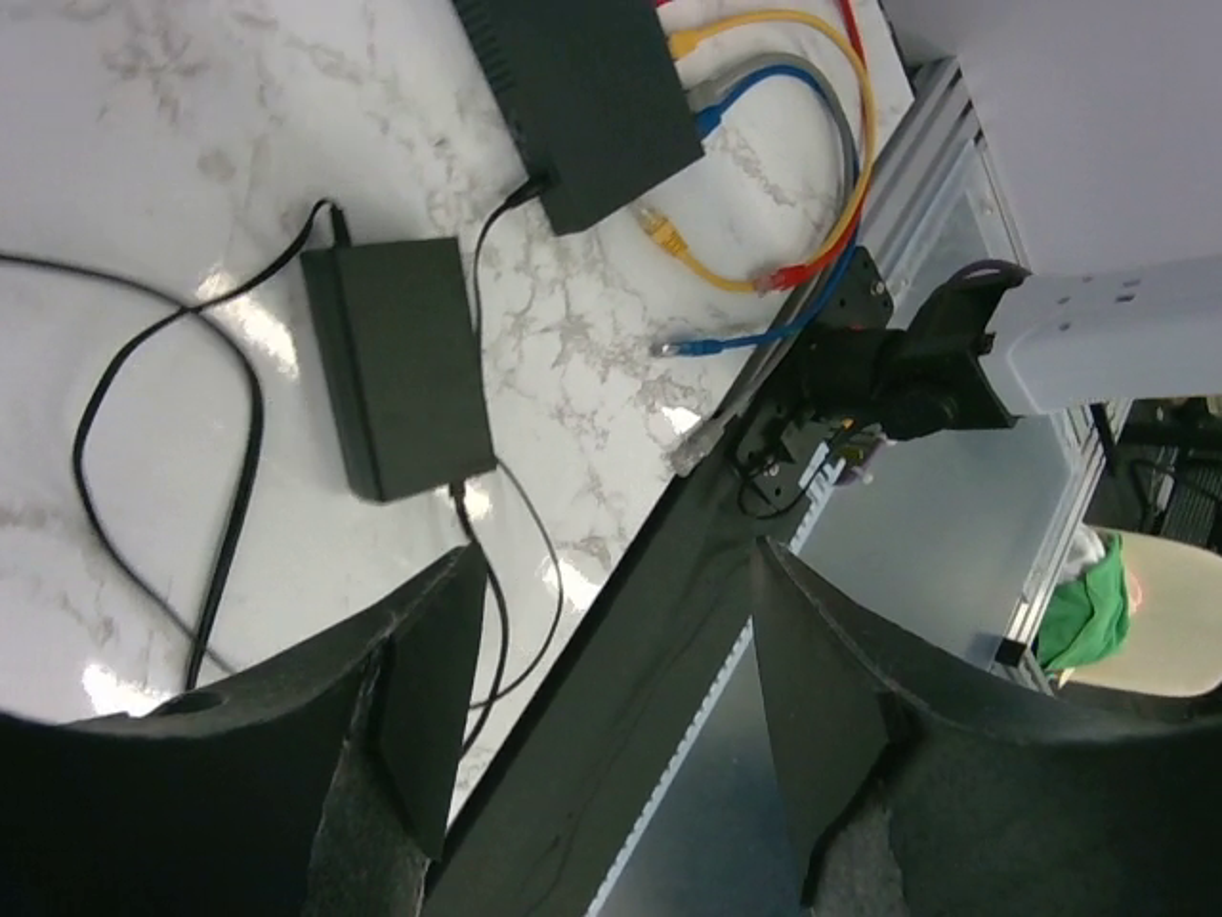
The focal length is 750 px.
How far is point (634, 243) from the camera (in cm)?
42.3
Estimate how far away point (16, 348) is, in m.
0.254
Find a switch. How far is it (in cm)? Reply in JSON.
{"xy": [583, 86], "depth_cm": 35.9}
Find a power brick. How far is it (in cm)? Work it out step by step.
Location: (392, 365)
Endpoints: (377, 243), (426, 490)
Size in pixels = √((426 − 377)² + (490 − 243)²) = 252 px
Real size ≈ 10.2 cm
Distance from the camera = focal length × real size / size in pixels = 750 × 10.2 / 252 = 30.4 cm
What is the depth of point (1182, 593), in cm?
172.2
